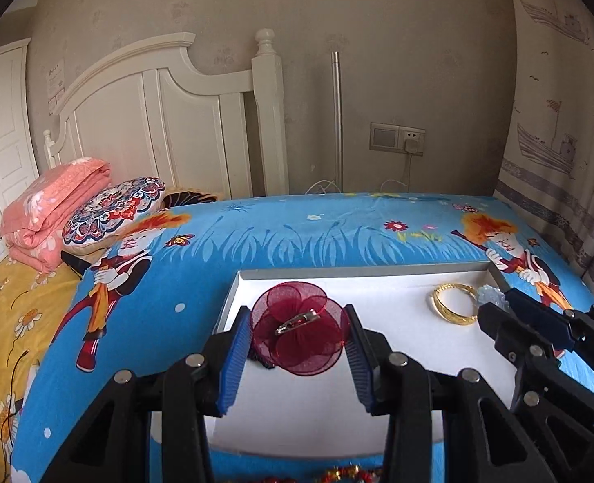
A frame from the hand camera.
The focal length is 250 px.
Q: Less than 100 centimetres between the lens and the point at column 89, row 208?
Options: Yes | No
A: Yes
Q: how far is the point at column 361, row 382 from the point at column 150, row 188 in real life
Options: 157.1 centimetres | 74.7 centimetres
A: 74.7 centimetres
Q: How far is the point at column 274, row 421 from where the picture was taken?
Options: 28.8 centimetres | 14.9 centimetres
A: 14.9 centimetres
